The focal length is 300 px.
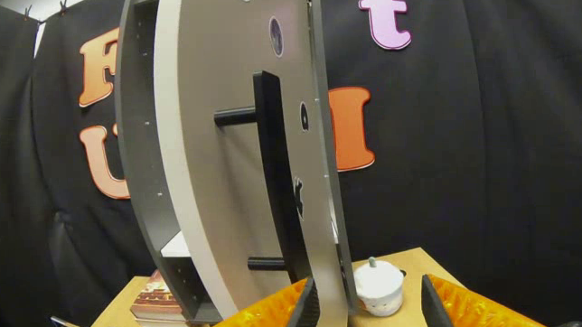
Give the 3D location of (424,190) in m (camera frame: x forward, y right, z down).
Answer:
(0.888, 0.441, 0.107)

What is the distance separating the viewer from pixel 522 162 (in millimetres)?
744

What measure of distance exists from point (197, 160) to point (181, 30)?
0.069 meters

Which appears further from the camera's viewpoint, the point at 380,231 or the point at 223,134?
the point at 380,231

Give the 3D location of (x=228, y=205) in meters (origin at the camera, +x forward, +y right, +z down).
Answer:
(0.153, -0.035, 0.025)

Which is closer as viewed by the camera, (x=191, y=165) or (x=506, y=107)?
(x=191, y=165)

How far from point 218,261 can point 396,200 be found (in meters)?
0.854

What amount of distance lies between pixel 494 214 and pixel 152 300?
46.39 inches

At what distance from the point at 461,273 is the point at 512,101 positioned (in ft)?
2.587

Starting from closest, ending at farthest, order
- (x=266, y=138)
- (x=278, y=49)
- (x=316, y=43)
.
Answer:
1. (x=266, y=138)
2. (x=278, y=49)
3. (x=316, y=43)

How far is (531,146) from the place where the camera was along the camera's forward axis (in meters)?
0.697

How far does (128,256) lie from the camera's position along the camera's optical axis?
2.710 feet

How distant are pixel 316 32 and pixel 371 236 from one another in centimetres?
74.8

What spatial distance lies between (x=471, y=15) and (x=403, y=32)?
33.4cm

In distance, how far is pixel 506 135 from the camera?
0.797 meters

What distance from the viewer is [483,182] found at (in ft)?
2.890

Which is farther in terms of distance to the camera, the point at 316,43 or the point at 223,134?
the point at 316,43

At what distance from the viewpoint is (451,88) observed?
839 mm

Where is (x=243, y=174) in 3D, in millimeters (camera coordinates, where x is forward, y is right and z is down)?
(176, -29, 8)

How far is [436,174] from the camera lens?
0.881 m

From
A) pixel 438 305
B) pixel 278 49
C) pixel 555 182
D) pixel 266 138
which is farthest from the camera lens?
pixel 555 182

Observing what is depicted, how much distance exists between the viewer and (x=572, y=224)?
22.09 inches

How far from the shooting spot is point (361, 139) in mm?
863
